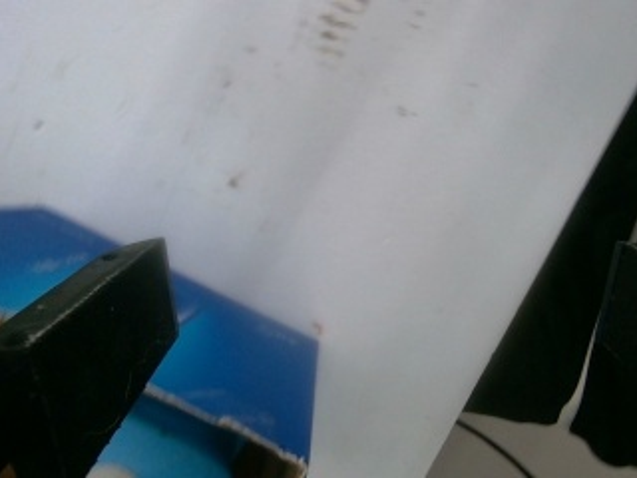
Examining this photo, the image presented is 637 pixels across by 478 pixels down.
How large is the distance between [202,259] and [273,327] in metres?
0.079

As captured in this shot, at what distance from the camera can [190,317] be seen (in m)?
0.283

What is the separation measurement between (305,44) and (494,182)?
0.604ft

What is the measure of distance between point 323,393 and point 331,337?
4.9 cm

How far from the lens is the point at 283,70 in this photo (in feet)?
1.093

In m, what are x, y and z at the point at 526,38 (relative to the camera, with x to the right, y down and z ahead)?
(0.163, -0.156, 0.326)

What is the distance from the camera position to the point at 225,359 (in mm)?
255

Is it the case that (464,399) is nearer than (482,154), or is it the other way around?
(482,154)

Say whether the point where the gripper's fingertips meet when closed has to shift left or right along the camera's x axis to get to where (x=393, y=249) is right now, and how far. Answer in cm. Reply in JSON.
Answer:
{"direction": "right", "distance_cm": 4.4}

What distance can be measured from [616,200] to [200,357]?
1.438 ft

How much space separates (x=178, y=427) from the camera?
1.117 feet

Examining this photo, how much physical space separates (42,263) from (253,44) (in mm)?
211

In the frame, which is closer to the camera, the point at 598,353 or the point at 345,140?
the point at 345,140

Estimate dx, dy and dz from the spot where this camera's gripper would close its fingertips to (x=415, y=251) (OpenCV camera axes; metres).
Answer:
(0.062, 0.004, 0.237)

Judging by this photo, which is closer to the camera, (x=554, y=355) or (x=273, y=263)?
(x=273, y=263)

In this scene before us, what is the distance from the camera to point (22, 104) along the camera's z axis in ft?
1.115

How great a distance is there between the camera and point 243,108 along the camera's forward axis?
1.106 feet

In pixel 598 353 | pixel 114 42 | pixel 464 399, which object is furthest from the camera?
pixel 598 353

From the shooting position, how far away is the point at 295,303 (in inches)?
13.98

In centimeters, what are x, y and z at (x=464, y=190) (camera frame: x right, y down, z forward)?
(11.8, -3.9, 34.2)

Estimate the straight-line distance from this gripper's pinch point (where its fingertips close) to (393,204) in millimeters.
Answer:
239

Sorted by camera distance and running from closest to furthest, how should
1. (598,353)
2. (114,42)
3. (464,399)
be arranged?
1. (114,42)
2. (464,399)
3. (598,353)

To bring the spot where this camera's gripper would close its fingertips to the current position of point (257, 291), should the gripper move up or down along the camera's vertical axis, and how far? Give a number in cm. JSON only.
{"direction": "down", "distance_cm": 3.7}

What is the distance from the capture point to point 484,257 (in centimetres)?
34.8

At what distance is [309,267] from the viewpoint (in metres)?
0.351

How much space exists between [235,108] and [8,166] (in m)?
0.183

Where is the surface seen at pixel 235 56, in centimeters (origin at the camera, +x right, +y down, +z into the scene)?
(-6.3, -13.9, 33.3)
